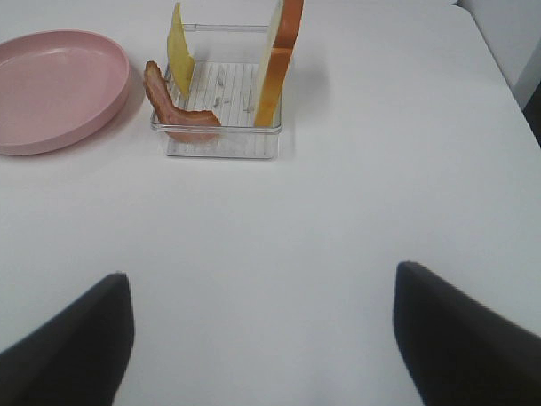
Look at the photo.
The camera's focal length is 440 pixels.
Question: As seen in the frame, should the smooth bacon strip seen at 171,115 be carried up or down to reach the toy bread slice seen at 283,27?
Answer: Up

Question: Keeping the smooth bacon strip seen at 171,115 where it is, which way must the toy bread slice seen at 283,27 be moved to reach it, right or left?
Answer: Left

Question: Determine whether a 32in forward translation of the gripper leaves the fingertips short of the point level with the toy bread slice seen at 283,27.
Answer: No

